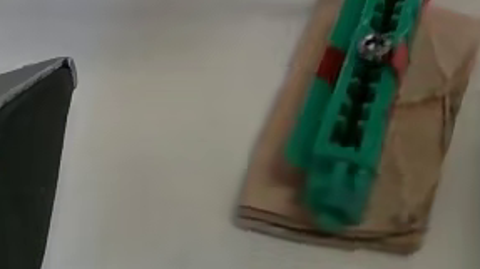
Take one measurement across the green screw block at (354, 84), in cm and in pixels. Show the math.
Actual size ≈ 1.4 cm
Endpoints: (316, 74), (395, 96)
Size in the image = √((395 - 316)² + (96 - 74)²) = 82 px
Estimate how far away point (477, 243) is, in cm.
9.4
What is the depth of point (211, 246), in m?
0.10
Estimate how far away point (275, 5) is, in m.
0.12
